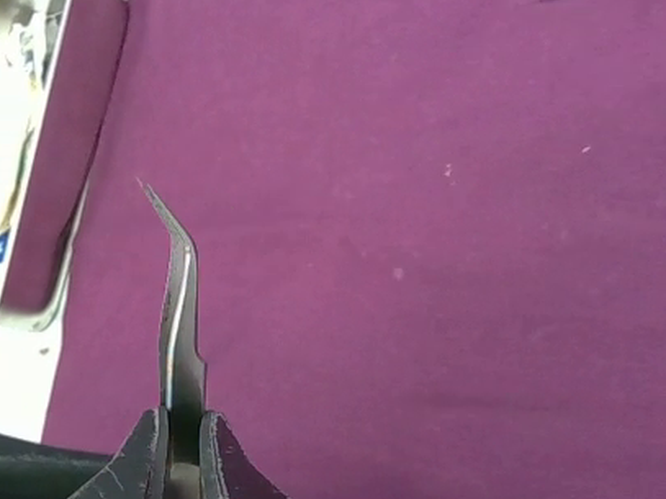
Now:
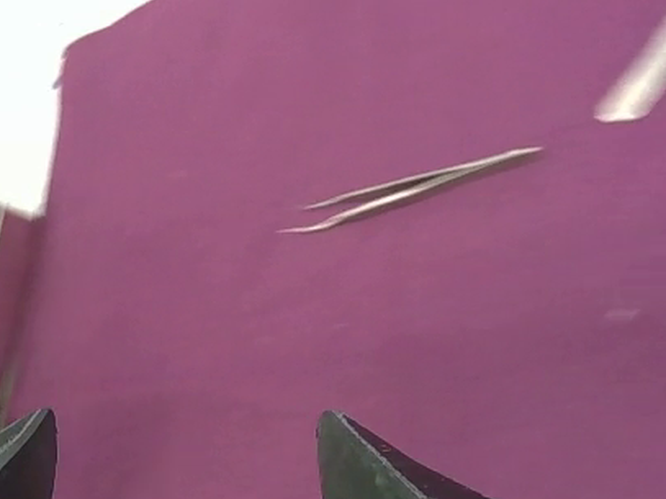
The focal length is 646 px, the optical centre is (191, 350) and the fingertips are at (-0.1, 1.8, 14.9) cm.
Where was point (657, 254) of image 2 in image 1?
out of view
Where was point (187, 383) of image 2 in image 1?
[322, 224]
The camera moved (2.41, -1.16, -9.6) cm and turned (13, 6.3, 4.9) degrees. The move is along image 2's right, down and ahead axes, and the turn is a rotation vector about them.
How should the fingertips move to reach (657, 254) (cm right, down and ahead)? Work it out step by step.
In image 1: out of view, so can't triangulate
Estimated depth ≈ 23.5 cm
Right of the camera ≈ 17.2 cm
Down from the camera ≈ -3.6 cm
Offset = (right, down, depth) − fingertips = (17.2, -3.6, 23.5) − (-0.1, 1.8, 14.9) = (17.3, -5.4, 8.6) cm
Would closing now pinch that exact spot? no
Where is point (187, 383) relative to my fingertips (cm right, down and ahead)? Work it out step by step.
In image 1: (322, 224)
Lens distortion: small
With the camera's turn undone = (322, 224) rotated by (-13, -6.3, -4.9) degrees = (243, 366)
Parallax in x = 243 − 187 = 56 px
Pixels from centre = 243 − 191 = 52 px
Depth = (focal length × move right − pixels from centre × move ahead) / parallax = (646 × 2.41 − 52 × (-9.6)) / 56 = (1556.86 − (-499.2)) / 56 = 2056.06 / 56 = 36.7 cm
Right of the camera = (x − centre x) × depth / focal length = (187 − 191) × 36.7 / 646 = -0.2 cm
Down from the camera = (y − centre y) × depth / focal length = (383 − 350) × 36.7 / 646 = 1.9 cm
Offset = (right, down, depth) − fingertips = (-0.2, 1.9, 36.7) − (-0.1, 1.8, 14.9) = (-0.1, 0.1, 21.8) cm
Would closing now pinch that exact spot? no
